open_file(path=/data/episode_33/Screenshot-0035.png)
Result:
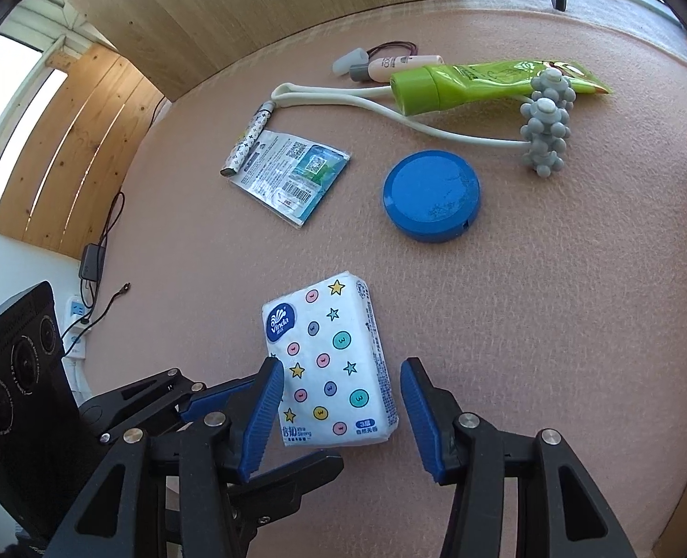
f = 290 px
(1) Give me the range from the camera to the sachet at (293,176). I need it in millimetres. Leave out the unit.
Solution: 186
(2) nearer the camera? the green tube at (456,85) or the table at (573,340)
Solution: table
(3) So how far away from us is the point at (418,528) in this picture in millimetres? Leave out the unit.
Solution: 102
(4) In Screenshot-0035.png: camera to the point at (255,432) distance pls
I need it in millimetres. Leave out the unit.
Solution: 75
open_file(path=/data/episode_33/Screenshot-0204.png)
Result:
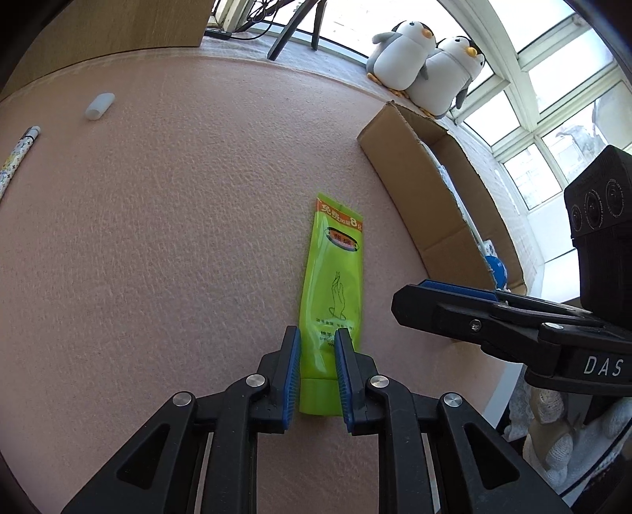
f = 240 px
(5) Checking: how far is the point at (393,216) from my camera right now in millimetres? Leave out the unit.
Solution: 232
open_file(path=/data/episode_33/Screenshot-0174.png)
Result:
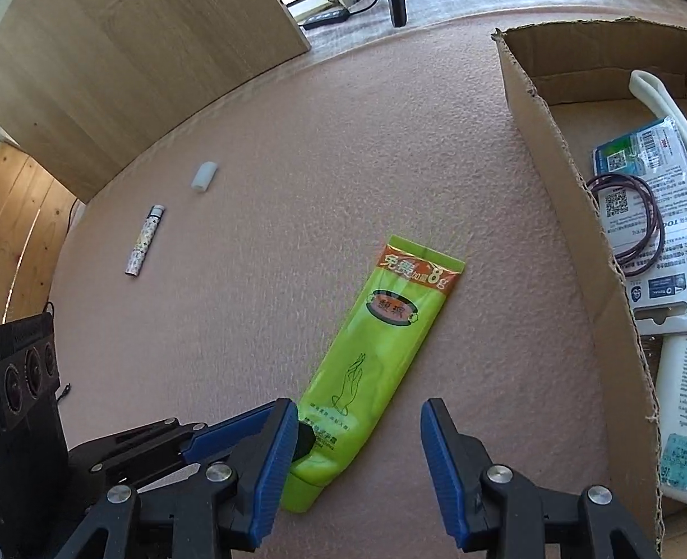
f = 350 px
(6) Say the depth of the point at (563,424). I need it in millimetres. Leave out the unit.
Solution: 122
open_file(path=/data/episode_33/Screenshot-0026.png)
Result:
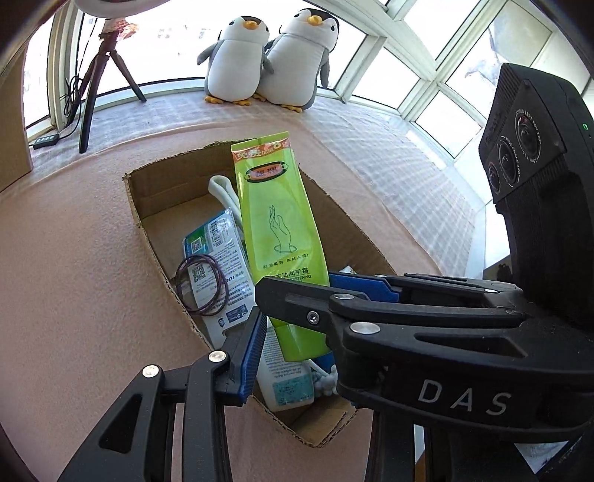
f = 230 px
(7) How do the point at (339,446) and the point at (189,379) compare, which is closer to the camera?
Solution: point at (189,379)
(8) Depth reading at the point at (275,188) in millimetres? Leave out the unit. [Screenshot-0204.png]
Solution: 174
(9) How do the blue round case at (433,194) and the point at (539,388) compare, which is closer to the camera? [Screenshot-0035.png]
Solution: point at (539,388)
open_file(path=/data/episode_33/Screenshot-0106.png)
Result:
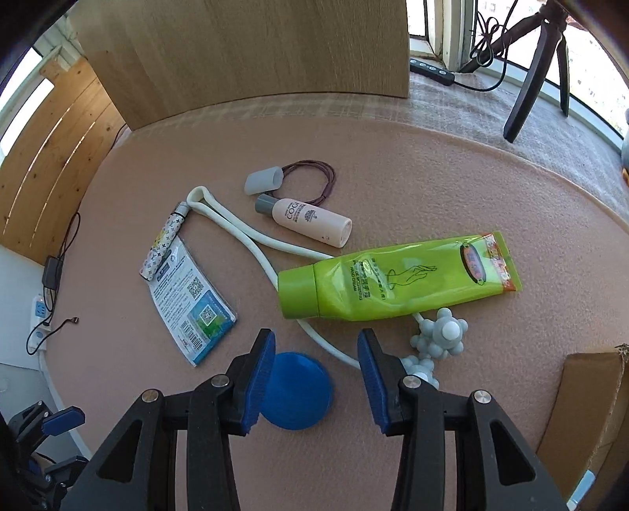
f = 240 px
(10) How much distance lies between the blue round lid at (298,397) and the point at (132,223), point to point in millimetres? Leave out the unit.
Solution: 280
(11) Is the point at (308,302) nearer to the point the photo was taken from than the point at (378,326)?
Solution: Yep
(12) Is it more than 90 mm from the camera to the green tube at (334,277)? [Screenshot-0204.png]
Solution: Yep
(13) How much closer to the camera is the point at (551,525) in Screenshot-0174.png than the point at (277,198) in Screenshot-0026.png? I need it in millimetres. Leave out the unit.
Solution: 82
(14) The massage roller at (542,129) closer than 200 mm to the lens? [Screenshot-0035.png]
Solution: Yep
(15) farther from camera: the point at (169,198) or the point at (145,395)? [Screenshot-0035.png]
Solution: point at (169,198)
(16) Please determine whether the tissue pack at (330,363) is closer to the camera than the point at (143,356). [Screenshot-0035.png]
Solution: Yep
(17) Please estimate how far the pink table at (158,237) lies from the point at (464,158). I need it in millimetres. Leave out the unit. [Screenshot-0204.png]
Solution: 390
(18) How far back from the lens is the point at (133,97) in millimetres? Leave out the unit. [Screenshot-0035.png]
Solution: 417
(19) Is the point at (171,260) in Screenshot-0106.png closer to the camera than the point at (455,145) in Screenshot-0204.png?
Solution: Yep
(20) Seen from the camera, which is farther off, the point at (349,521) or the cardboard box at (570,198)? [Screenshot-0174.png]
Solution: point at (349,521)
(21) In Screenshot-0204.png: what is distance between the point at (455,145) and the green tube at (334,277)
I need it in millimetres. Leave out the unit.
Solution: 315
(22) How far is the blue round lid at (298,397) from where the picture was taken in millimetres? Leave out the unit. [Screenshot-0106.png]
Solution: 128
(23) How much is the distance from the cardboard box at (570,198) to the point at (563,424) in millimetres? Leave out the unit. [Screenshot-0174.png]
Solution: 98
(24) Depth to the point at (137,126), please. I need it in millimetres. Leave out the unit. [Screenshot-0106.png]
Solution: 339
